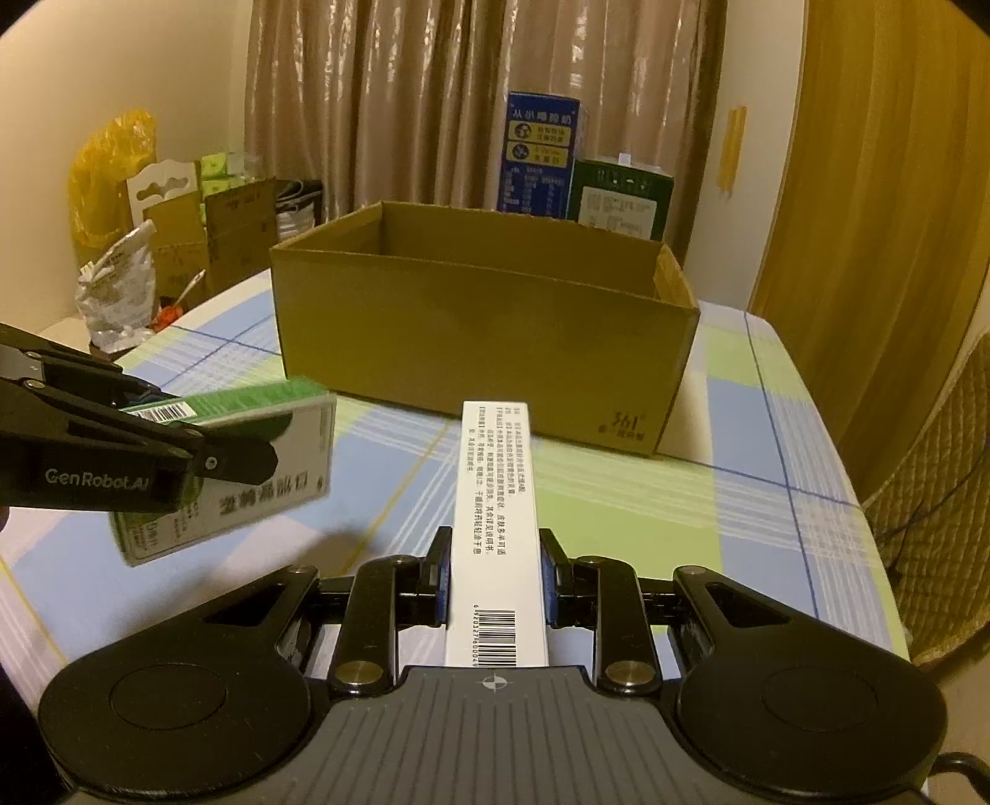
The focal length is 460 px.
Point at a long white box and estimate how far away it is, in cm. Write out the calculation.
Location: (495, 496)
Edge pixels: (453, 534), (538, 534)
Size in the image = 538 - 453 = 85 px
Actual size ≈ 2.3 cm
Distance from the camera = focal length * actual size / size in the image = 460 * 2.3 / 85 = 12.4 cm
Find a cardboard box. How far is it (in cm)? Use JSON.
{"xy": [482, 335], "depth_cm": 32.6}
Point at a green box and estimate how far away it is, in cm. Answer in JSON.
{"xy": [306, 442], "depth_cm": 19.4}
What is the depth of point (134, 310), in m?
0.927
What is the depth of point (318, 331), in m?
0.357
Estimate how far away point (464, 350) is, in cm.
33.6
